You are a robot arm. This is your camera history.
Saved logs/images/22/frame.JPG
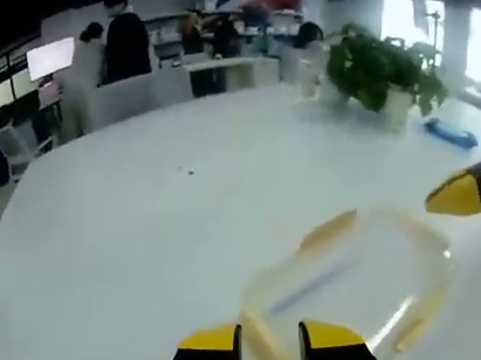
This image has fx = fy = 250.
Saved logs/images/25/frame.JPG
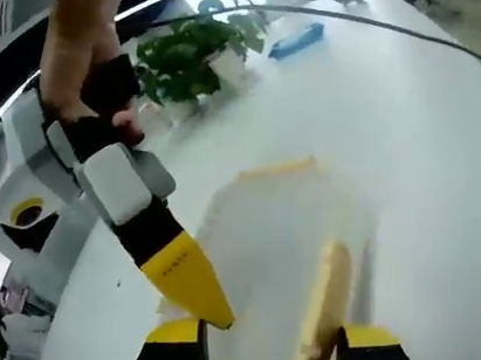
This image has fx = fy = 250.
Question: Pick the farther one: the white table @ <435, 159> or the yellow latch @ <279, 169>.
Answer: yellow latch

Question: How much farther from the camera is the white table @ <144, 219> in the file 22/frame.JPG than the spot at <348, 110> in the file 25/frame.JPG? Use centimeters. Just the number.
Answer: 6.6

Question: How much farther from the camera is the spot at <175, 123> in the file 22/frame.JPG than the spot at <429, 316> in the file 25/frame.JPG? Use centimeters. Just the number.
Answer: 63.6

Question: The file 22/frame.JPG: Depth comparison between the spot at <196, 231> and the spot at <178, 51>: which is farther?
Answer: spot at <178, 51>

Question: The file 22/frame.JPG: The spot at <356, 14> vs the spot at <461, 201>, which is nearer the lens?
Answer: spot at <461, 201>

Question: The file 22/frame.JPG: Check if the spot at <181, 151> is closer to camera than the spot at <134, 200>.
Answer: no

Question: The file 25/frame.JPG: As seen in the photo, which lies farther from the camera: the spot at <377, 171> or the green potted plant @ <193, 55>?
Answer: green potted plant @ <193, 55>

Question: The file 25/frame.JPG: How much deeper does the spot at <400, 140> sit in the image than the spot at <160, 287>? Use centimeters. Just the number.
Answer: 10.4

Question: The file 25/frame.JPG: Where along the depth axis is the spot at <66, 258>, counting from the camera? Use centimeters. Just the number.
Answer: 77.8

